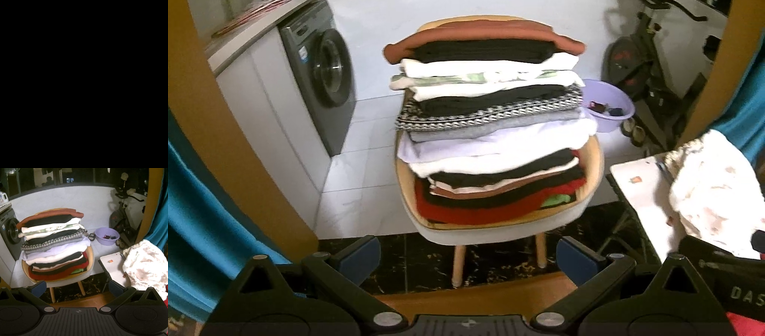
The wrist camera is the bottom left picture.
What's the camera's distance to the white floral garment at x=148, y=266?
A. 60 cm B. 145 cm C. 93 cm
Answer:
A
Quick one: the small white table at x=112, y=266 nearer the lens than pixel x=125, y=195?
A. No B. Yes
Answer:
B
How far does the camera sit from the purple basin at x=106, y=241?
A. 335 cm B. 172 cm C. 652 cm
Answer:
B
